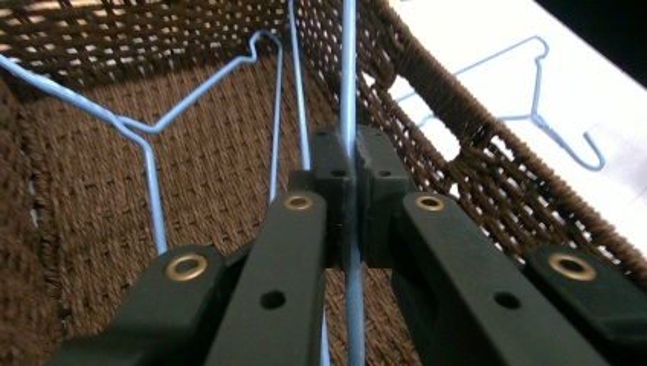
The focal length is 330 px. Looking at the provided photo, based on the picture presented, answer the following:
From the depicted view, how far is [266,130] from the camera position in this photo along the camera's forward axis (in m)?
0.293

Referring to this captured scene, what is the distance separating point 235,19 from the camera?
1.024ft

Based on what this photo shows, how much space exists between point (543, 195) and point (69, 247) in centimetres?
28.9

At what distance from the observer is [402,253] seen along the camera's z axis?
0.279ft

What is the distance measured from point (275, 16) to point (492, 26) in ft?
1.232

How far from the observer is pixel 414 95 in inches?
14.88

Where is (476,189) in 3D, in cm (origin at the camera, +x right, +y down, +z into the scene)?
(10.4, 0.4, 22.4)

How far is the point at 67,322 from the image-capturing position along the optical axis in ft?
0.607

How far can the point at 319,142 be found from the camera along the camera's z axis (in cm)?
10.8

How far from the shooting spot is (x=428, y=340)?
0.226 feet

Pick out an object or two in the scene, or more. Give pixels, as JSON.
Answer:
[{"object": "hanger wire", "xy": [348, 69]}]

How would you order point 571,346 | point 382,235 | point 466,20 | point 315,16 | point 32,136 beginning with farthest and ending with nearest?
1. point 466,20
2. point 315,16
3. point 32,136
4. point 382,235
5. point 571,346

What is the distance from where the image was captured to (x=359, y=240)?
0.097 metres

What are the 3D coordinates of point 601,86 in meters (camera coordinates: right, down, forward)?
(0.427, -0.149, 0.503)

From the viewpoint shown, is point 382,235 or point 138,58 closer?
point 382,235

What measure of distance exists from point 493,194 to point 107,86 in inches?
12.27

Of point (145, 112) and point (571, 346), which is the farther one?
point (145, 112)

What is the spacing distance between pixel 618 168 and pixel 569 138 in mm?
66
